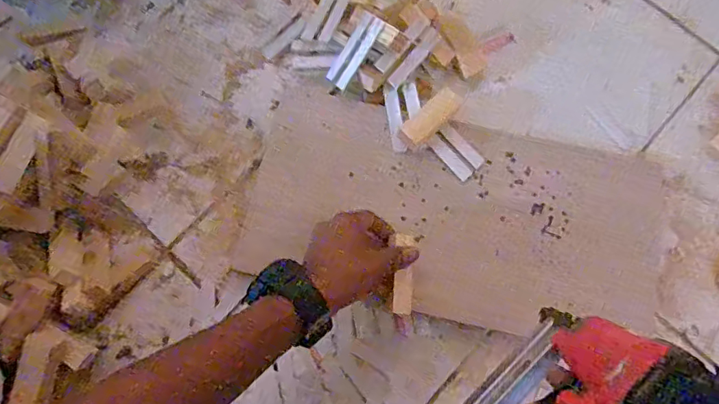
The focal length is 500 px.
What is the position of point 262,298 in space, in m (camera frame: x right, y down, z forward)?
(-0.074, 0.073, 0.383)

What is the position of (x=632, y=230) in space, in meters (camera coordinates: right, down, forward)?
(0.285, 0.030, 0.527)

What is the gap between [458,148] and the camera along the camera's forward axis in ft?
1.746

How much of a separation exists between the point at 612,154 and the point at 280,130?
14.30 inches

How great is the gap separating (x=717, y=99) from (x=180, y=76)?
1.985 ft

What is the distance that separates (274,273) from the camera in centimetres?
40.0

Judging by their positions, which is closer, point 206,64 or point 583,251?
point 583,251

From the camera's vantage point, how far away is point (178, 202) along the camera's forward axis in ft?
1.768

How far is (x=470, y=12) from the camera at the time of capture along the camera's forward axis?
1.893ft

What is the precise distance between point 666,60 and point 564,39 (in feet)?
0.392

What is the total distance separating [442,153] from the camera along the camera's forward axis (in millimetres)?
531

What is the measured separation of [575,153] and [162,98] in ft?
1.496

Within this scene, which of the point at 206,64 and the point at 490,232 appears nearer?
the point at 490,232

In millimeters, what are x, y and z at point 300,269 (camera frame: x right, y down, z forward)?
(-48, 54, 405)

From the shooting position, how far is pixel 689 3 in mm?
599

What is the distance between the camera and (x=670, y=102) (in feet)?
1.859

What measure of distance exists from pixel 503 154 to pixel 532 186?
44 millimetres

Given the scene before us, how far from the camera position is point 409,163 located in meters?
0.529

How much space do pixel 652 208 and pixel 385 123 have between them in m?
0.298

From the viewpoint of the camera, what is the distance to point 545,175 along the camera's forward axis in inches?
20.74
